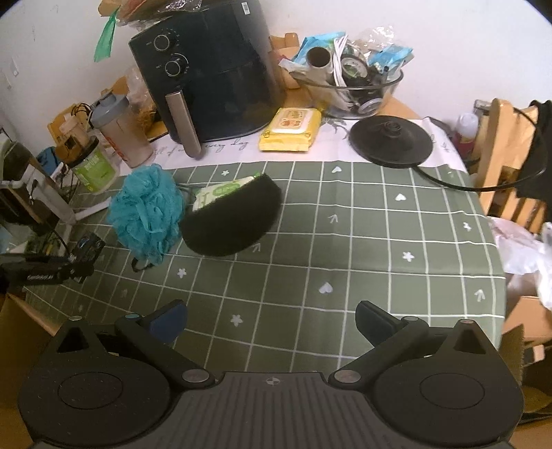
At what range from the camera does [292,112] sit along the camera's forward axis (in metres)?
0.45

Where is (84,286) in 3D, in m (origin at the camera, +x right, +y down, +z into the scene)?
(-0.334, 0.082, 0.369)

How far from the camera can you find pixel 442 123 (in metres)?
0.56

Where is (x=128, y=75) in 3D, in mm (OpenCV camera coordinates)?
(-458, -526, 605)

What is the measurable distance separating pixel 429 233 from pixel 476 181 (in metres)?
0.17

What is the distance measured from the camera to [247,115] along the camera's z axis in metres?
0.45

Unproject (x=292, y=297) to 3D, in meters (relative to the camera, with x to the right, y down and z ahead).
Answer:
(0.023, 0.065, 0.287)

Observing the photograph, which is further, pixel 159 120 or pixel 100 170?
pixel 159 120

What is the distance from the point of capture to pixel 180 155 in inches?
20.25

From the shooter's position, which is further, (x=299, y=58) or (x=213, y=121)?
(x=213, y=121)

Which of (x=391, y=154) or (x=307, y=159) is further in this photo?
(x=307, y=159)

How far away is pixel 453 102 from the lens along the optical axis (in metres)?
0.56

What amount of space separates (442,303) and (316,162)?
284 millimetres

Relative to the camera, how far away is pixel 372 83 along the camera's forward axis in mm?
360

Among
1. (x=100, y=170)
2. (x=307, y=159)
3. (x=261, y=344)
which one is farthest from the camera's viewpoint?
(x=100, y=170)

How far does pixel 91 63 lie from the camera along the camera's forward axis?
68.6cm

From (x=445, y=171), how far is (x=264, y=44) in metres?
0.40

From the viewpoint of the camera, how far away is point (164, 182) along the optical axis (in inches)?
12.90

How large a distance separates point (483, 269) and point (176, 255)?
418 millimetres

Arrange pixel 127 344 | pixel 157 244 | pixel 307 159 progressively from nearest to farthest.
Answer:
pixel 127 344 → pixel 157 244 → pixel 307 159

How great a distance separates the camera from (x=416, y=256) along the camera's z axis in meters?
0.28

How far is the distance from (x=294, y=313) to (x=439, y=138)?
16.07 inches

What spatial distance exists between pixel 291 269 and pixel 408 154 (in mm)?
265
